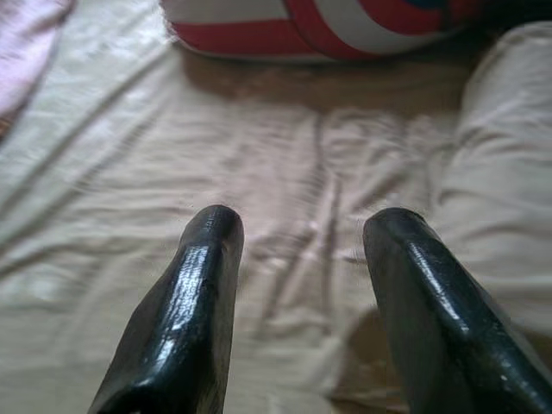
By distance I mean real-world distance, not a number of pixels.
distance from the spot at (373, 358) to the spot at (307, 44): 524 millimetres.
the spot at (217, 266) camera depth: 70 millimetres.
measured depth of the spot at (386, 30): 581 millimetres.
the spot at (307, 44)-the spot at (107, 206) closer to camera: The spot at (107, 206).
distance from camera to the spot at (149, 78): 683 millimetres.
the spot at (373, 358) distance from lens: 300 millimetres.
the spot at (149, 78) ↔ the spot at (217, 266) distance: 709 millimetres.
